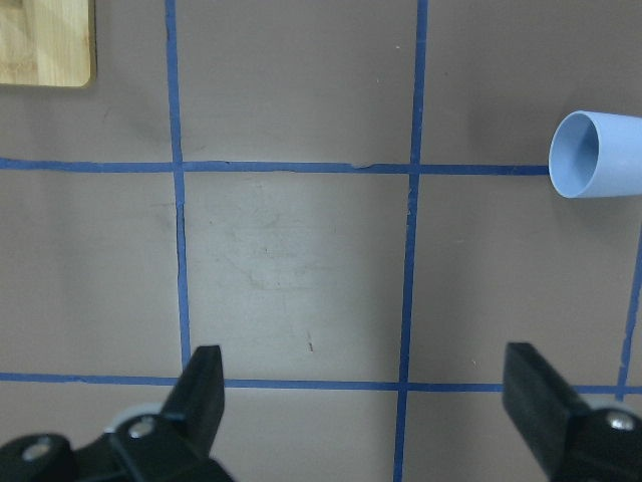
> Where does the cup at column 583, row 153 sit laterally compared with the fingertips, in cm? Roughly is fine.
23 cm right
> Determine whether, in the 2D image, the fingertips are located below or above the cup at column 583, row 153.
below
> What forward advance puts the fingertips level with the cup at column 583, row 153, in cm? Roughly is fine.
32 cm
